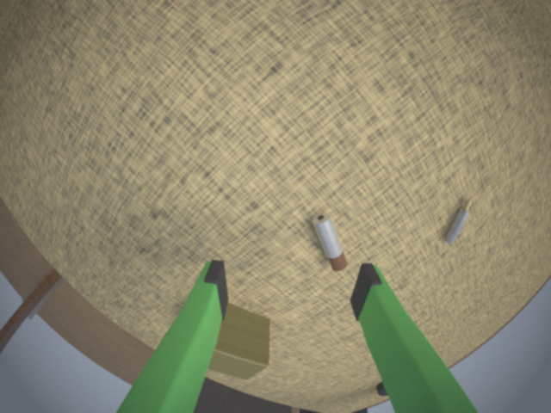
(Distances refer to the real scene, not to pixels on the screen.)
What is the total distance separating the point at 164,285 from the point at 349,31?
10.74 inches

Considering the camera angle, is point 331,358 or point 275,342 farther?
point 331,358

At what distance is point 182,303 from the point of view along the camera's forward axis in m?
0.217

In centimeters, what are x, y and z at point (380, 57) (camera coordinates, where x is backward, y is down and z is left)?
(-12.3, -10.3, -7.3)

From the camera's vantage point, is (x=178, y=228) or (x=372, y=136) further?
(x=178, y=228)

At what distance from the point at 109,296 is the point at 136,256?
10.4 cm

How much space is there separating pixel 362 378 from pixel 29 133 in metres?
0.599

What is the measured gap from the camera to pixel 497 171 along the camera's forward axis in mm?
153

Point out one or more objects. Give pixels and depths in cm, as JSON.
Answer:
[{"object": "plug", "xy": [458, 223], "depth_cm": 16.5}, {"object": "battery", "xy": [330, 241], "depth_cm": 16.6}, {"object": "block", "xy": [241, 344], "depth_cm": 17.7}]

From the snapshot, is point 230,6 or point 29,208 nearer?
point 230,6

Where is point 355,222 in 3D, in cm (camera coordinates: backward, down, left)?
(-17.5, 1.3, -6.4)

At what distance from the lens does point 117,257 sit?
194 millimetres

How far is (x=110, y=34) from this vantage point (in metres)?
0.109

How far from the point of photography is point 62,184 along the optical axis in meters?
0.161

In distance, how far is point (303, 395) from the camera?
0.335 meters

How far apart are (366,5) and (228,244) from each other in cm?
21.4

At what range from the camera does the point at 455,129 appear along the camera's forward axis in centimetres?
14.1

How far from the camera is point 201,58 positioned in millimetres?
125
